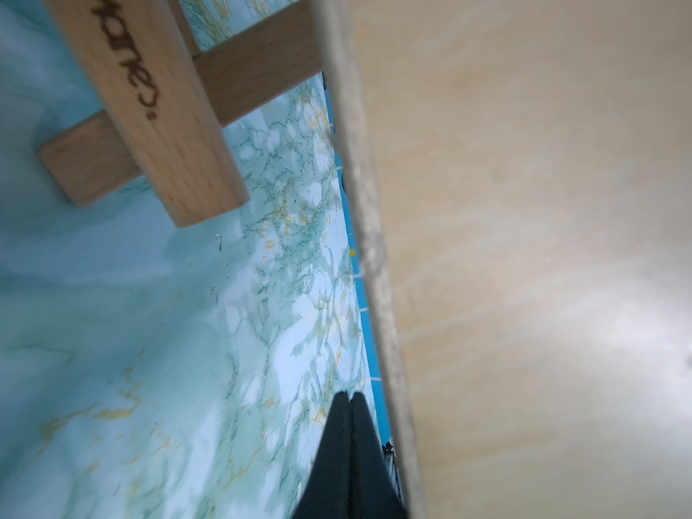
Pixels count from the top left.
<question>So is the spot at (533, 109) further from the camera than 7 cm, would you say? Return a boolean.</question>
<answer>False</answer>
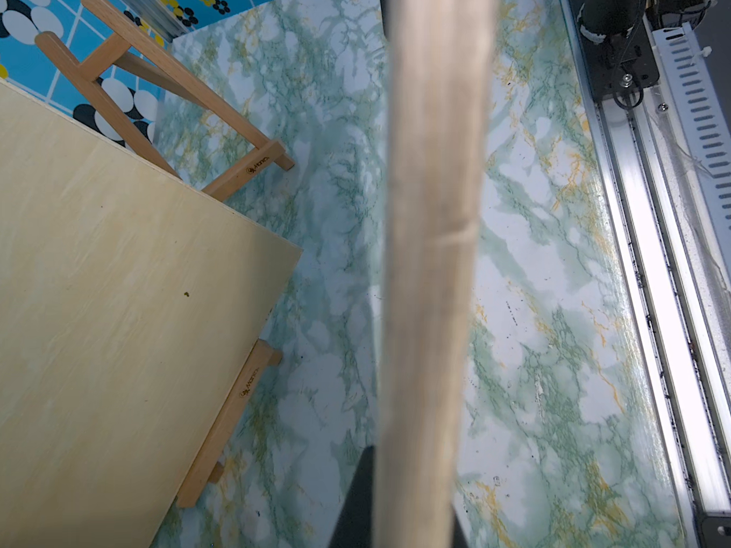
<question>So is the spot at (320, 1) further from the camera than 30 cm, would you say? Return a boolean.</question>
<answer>True</answer>
